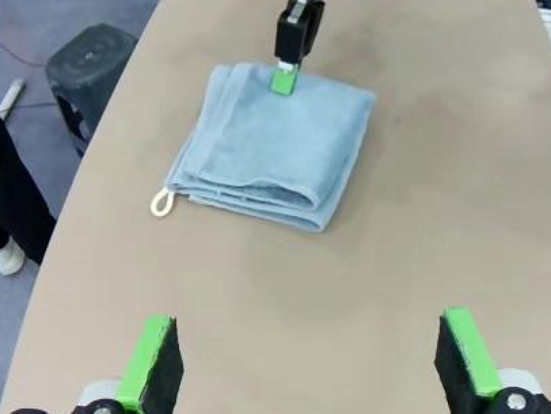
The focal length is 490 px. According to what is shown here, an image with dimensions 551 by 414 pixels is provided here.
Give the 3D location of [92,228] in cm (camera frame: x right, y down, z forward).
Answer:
(-19.8, 2.4, 51.1)

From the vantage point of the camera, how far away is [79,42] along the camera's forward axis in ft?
4.859

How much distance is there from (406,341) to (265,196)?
0.199m

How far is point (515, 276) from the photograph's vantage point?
1.402ft

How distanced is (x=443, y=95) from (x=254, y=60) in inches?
9.68

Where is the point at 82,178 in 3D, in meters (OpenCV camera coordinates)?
(-0.228, -0.032, 0.549)

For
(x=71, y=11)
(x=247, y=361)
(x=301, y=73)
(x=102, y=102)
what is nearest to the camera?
(x=247, y=361)

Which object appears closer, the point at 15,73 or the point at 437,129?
the point at 437,129

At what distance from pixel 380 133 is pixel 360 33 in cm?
18.4

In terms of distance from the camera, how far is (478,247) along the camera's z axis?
0.449m

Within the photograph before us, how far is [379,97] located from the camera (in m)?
0.567

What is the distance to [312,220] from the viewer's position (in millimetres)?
473

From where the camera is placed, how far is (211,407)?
39.7cm

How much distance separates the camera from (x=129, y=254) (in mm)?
488

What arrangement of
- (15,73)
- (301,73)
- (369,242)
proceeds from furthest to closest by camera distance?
(15,73), (301,73), (369,242)

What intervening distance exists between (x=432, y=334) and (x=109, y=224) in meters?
0.345

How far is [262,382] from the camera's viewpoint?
0.405 metres

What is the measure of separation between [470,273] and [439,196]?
90 mm

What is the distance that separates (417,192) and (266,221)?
0.157 meters

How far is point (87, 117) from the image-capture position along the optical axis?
1.465 metres

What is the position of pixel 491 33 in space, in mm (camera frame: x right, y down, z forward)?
(302, -244, 616)

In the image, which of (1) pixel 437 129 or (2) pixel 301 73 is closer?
(1) pixel 437 129
